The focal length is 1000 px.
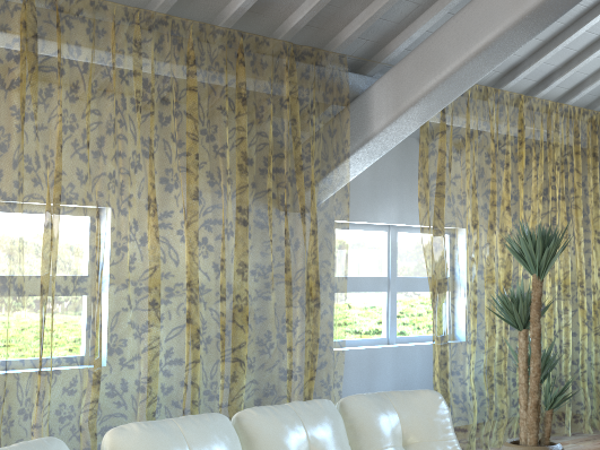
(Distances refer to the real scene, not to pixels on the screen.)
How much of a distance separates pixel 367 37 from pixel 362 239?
73.5 inches

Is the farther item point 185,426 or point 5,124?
point 5,124

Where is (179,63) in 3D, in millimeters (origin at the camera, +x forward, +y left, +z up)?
(10084, 1197, 1607)

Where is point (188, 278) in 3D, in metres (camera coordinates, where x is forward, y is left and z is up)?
(12.84, 1.40, -0.67)

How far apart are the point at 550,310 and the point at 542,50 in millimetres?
12558

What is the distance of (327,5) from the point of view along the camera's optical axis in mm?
5827

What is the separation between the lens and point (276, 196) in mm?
11048

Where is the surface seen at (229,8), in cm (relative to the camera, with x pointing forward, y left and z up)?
(555, 38, 120)

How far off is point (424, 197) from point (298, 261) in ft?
16.5

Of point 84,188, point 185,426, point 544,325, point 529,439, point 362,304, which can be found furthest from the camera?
point 544,325

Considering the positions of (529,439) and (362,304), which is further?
(362,304)

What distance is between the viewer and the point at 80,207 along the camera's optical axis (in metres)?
9.96

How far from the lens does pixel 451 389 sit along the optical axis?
37.6 feet

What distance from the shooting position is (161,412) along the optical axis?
975 cm

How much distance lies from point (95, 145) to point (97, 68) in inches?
31.3

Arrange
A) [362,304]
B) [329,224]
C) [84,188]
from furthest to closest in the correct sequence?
1. [329,224]
2. [84,188]
3. [362,304]

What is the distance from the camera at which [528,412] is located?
5.62 meters

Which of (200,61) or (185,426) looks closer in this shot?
(185,426)

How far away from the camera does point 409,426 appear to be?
370 centimetres

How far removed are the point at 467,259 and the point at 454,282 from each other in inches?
34.7

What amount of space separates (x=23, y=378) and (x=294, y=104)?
25.8 ft

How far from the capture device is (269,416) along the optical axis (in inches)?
131

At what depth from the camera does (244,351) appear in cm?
1331
